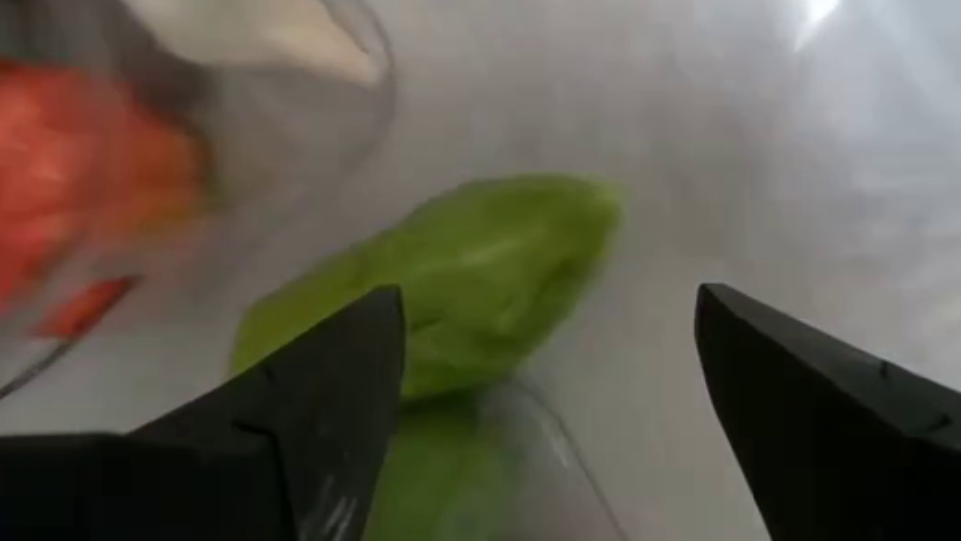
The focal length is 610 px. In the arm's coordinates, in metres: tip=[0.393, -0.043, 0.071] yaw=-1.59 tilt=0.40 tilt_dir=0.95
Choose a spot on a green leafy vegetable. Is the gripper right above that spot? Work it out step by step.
Green leafy vegetable: at (493, 254)
Where the gripper would land: (614, 242)
Offset right in the picture ≈ -0.028 m
Offset up in the picture ≈ 0.000 m
Picture right, in the arm's axes = (cos(yaw), sin(yaw)) = (cos(-1.59), sin(-1.59)) = (-0.019, -1.000)
Picture up, in the arm's axes = (-sin(yaw), cos(yaw)) = (1.000, -0.019)
Move = offset right · picture right + offset up · picture up = -0.028 · (-0.019, -1.000) + 0.000 · (1.000, -0.019) = (0.001, 0.028) m
Goal = tip + move = (0.393, -0.043) + (0.001, 0.028) = (0.394, -0.015) m
Length of the move = √(0.001² + 0.028²) = 0.028 m
Lined up (within 0.02 m)? 0.028 ≥ 0.02, so no
